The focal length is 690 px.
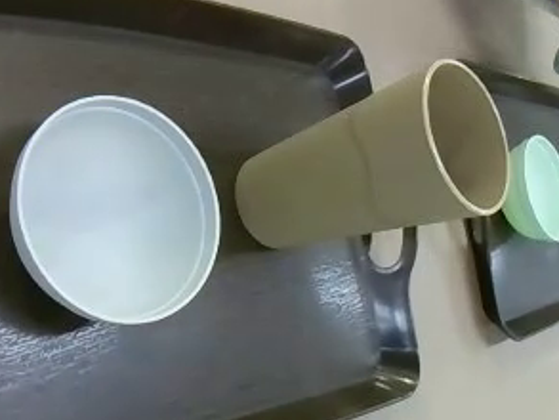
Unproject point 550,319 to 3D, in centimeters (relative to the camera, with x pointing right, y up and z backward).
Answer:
(32.3, -12.6, -77.5)

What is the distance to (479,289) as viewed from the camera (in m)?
0.73

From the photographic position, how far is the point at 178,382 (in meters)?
0.43

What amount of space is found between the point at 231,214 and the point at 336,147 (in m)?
0.11

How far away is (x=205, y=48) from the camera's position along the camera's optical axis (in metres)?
0.50

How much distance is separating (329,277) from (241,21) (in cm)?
22.2

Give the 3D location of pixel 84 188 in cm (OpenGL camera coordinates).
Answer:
(-10.9, 1.4, -37.8)

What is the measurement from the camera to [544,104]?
0.90m

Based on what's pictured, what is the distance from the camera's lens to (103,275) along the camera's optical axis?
37.1cm

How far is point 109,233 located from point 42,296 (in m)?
0.05

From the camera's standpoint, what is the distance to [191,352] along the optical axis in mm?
441

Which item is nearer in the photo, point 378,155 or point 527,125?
point 378,155

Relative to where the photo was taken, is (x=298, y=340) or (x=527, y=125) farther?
(x=527, y=125)

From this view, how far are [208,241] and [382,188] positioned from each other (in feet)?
0.34

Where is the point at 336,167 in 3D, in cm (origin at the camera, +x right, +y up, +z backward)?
(3.4, 2.6, -41.3)

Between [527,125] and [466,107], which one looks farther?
[527,125]

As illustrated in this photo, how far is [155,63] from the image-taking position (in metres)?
0.46

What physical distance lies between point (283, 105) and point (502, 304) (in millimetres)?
336

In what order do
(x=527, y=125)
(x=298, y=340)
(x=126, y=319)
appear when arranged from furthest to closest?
(x=527, y=125) → (x=298, y=340) → (x=126, y=319)

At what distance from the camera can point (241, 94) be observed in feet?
1.73

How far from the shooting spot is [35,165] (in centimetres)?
35.8

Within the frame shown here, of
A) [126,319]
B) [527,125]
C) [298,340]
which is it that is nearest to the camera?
[126,319]
